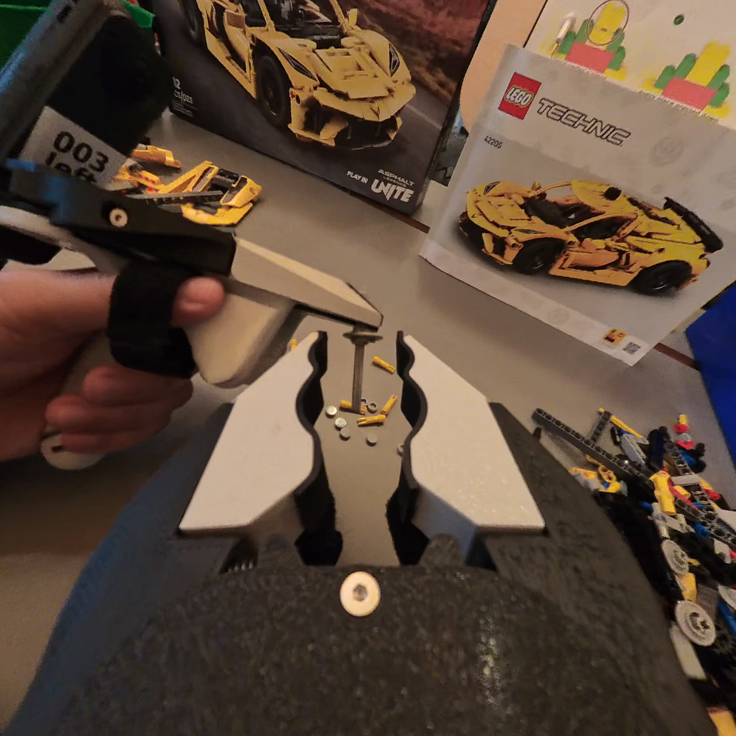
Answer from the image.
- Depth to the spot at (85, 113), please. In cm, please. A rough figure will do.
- Its depth is about 14 centimetres.
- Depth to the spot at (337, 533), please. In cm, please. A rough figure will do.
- Its depth is about 19 centimetres.
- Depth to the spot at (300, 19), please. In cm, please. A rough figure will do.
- Its depth is about 35 centimetres.
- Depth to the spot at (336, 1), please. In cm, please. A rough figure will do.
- Its depth is about 33 centimetres.
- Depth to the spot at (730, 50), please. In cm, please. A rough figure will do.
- Its depth is about 26 centimetres.
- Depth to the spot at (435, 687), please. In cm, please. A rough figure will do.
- Its depth is about 4 centimetres.
